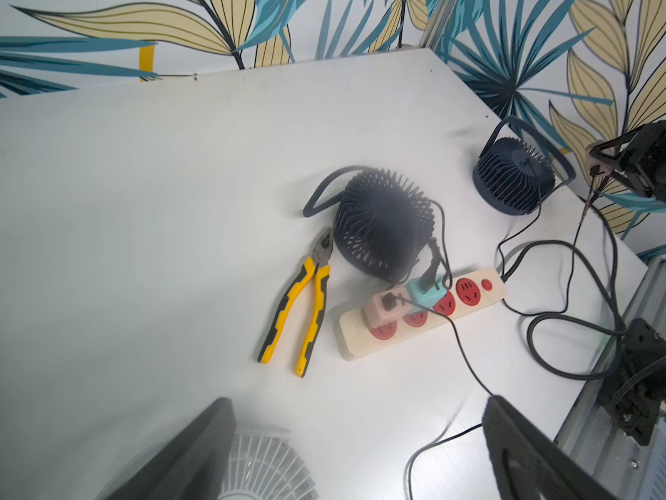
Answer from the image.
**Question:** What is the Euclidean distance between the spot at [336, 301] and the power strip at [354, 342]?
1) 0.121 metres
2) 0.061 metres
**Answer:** 2

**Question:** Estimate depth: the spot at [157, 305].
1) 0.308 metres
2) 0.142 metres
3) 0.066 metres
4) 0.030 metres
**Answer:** 1

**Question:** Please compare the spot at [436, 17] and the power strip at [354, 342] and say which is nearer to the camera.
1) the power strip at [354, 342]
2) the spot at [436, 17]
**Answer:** 1

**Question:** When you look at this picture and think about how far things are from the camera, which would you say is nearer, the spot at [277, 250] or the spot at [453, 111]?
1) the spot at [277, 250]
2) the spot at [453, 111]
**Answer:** 1

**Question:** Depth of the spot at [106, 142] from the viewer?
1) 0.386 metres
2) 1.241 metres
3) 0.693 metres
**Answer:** 1

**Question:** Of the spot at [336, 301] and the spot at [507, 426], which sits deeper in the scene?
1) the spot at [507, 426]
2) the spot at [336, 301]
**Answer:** 2

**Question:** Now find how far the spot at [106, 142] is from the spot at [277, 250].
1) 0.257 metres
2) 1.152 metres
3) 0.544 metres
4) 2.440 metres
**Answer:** 1

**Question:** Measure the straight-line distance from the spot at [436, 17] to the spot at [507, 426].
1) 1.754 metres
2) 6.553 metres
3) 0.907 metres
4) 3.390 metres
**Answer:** 3

